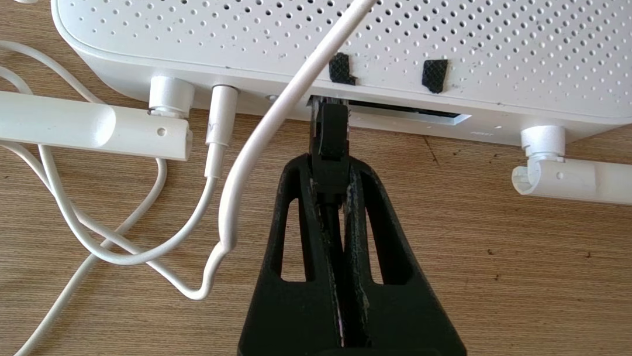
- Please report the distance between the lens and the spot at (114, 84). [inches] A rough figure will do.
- About 5 in from the camera.
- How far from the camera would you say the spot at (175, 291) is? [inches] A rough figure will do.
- Its depth is about 5 in.
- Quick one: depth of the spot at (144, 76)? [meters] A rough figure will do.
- It's roughly 0.12 m from the lens.
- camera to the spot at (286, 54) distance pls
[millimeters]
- Maybe 121 mm.
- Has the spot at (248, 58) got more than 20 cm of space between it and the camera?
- No
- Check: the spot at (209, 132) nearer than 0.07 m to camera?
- No
